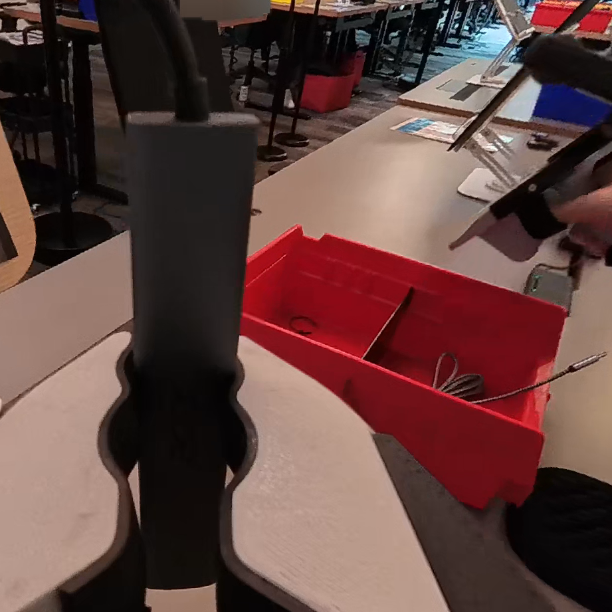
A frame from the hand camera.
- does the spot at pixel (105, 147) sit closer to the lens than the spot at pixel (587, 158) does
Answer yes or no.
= no
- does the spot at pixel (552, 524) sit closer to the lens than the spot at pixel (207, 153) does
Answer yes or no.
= no
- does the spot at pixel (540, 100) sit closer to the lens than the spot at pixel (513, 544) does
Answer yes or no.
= no
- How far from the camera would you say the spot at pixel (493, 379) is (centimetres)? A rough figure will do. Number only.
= 61
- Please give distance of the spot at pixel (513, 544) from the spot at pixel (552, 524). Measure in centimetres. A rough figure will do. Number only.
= 3
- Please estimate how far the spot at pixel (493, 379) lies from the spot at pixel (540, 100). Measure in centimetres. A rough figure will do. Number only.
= 155
